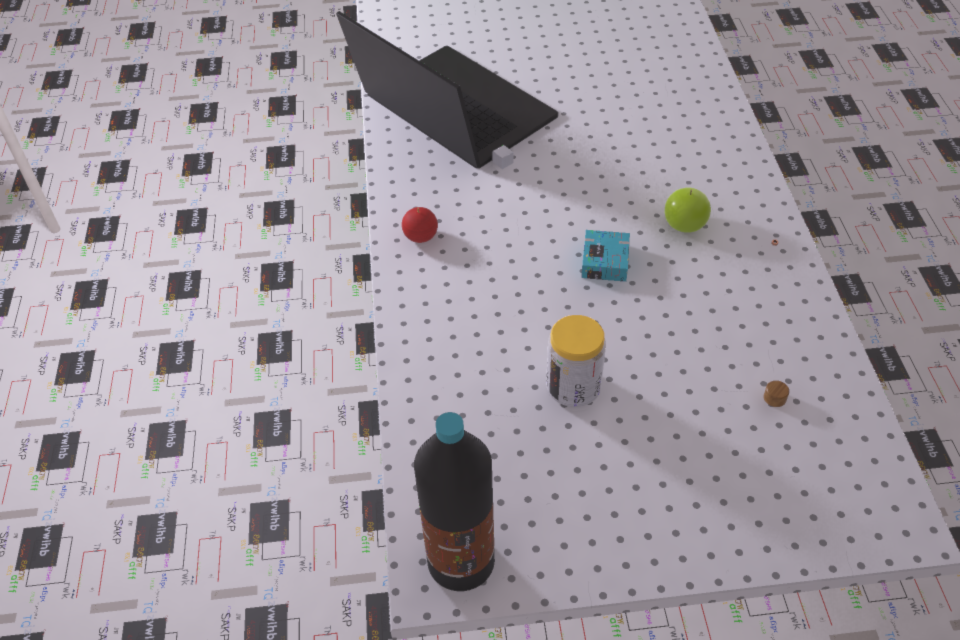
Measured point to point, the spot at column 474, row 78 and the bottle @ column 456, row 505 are 3.6 feet apart.
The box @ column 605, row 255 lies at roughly 5.2 feet from the camera.
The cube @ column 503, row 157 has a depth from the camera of 5.8 feet.
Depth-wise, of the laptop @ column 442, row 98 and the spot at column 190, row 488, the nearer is the laptop @ column 442, row 98.
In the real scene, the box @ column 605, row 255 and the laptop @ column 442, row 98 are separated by 1.3 feet, point to point.
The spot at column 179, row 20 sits 11.3 feet from the camera.
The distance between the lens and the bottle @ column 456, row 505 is 3.6 feet.
